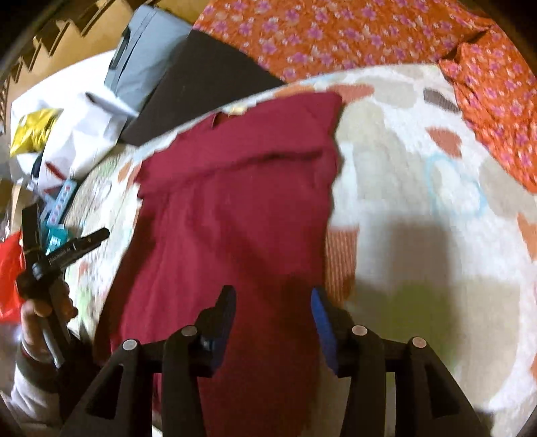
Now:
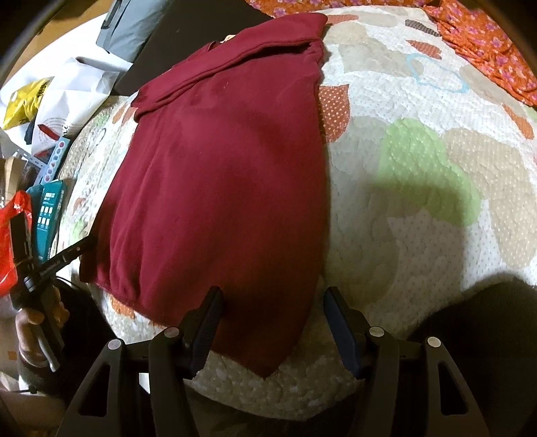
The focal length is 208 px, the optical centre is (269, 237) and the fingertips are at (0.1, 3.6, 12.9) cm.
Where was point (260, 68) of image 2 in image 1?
[267, 181]
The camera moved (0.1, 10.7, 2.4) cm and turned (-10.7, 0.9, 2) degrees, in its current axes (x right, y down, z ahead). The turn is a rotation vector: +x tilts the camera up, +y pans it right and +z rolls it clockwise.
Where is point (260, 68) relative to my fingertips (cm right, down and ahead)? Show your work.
Match in image 1: (267, 181)
Lens distortion: too large to triangulate
Depth by eye ≈ 19.8 cm
Right of the camera ≈ -1.1 cm
Down from the camera ≈ -21.5 cm
From the fingertips = (right, down, depth) - fingertips = (-1.1, -21.5, 19.8) - (0.1, 3.6, 12.9) = (-1.2, -25.1, 6.9) cm
If I closed now, would that point be between the fingertips? no
